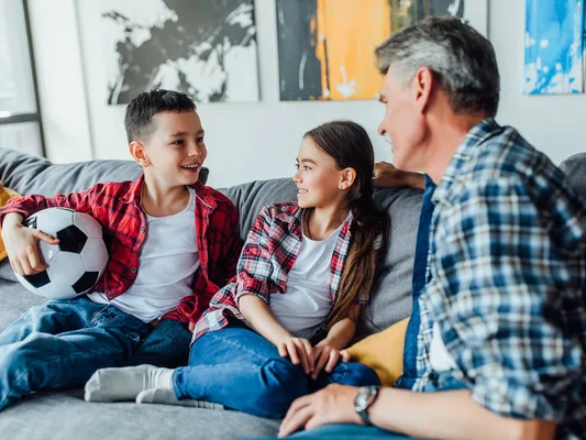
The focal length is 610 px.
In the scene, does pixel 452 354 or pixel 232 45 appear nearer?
pixel 452 354

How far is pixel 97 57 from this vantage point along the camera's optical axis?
3977mm

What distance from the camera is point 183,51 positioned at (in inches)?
144

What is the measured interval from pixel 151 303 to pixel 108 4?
8.65 ft

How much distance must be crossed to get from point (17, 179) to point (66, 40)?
182 cm

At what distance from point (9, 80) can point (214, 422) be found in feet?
11.6

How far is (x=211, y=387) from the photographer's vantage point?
4.64ft

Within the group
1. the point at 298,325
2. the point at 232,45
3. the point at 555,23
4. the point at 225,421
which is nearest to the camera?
the point at 225,421

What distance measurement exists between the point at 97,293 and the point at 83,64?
2602mm

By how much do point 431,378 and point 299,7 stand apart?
258 cm

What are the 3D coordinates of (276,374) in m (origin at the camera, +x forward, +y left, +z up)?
(1.35, 0.04, -0.34)

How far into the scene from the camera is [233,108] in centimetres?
365

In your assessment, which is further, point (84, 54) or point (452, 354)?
point (84, 54)

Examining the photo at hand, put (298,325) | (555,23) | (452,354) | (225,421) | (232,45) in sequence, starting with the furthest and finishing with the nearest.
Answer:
(232,45) → (555,23) → (298,325) → (225,421) → (452,354)

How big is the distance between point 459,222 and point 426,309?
0.34 meters

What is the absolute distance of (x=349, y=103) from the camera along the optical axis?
328cm

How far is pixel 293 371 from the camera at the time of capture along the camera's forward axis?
1377 millimetres

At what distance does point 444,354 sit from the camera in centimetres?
112

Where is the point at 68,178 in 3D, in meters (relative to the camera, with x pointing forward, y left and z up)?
(2.46, 0.91, 0.17)

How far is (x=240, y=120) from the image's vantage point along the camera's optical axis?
12.0ft

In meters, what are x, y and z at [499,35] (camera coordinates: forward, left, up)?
(2.86, -0.98, 0.87)

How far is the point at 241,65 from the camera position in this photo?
352 centimetres
